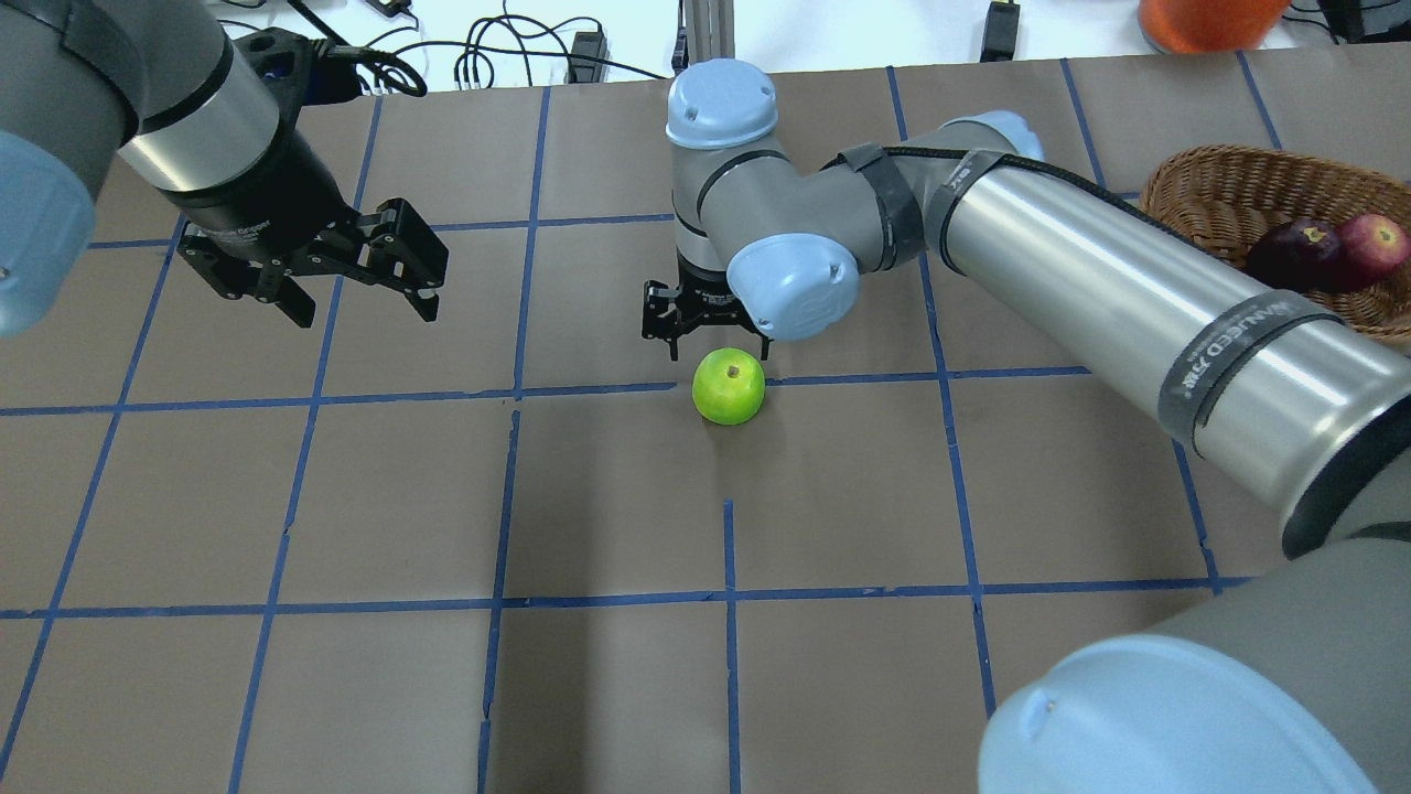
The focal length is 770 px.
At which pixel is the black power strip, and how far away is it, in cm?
(586, 43), 121.3 cm
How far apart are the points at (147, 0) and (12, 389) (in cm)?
90.1
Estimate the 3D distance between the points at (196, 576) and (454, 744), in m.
0.347
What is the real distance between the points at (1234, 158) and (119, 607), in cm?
134.3
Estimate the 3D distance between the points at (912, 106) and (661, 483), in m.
0.619
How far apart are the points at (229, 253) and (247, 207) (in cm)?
11.4
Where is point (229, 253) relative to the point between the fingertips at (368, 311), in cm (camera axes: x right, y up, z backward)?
-6.1, 3.0, 6.1
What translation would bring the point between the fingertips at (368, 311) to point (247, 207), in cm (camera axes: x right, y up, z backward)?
0.5, 3.6, 15.3
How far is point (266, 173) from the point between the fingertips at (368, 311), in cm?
16.2
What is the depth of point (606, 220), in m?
0.989
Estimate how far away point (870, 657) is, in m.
0.752
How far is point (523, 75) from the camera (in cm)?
119.1
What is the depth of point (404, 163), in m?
1.044
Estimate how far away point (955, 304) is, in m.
0.909
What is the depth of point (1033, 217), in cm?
42.3
